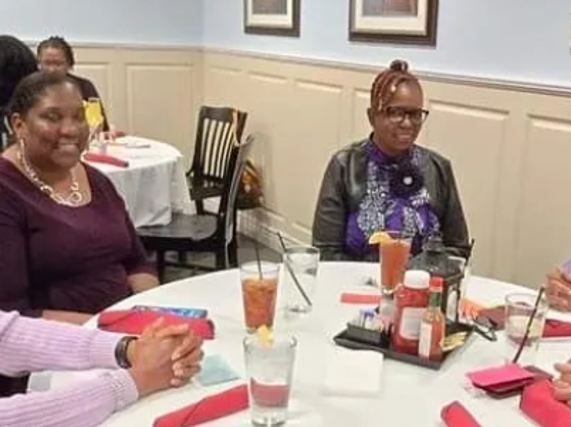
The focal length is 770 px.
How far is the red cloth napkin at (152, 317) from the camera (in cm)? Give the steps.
Edges: (97, 318), (214, 326)
Actual size ≈ 25.0 cm
Size in pixels = √((214 - 97)² + (326 - 318)²) = 117 px
Depth = focal length × actual size / size in pixels = 770 × 25.0 / 117 = 164.5 cm
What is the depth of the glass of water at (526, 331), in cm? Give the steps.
Edges: (525, 296), (522, 364)
Actual size ≈ 15.0 cm
Size in pixels = √((525 - 522)² + (364 - 296)²) = 68 px
Depth = focal length × actual size / size in pixels = 770 × 15.0 / 68 = 169.9 cm
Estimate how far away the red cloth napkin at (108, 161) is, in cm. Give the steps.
Edges: (84, 155), (128, 163)
Actual size ≈ 21.2 cm
Size in pixels = √((128 - 84)² + (163 - 155)²) = 45 px
Depth = focal length × actual size / size in pixels = 770 × 21.2 / 45 = 362.8 cm
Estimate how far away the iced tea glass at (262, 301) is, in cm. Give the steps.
Edges: (255, 261), (255, 332)
Actual size ≈ 15.1 cm
Size in pixels = 332 - 261 = 71 px
Depth = focal length × actual size / size in pixels = 770 × 15.1 / 71 = 163.8 cm
